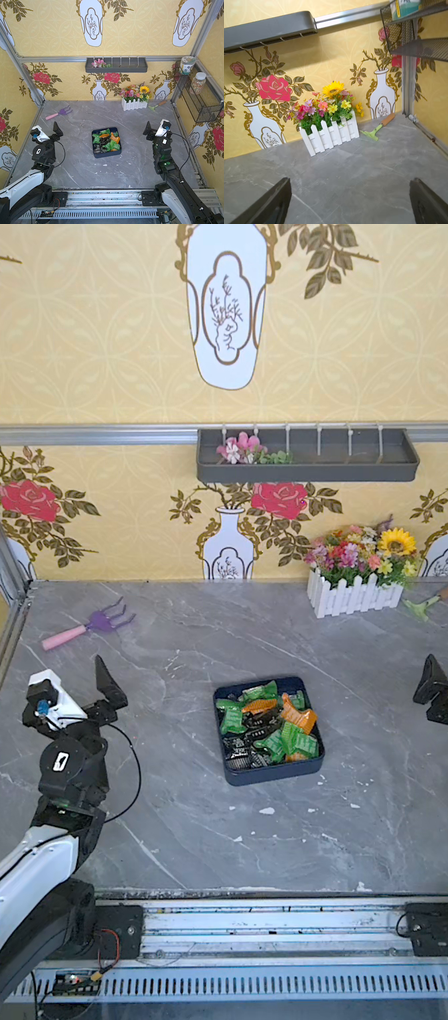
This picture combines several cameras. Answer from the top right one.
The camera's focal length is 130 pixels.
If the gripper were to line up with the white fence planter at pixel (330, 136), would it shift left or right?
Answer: Left
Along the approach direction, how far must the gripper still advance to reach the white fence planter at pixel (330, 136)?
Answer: ~0.323 meters
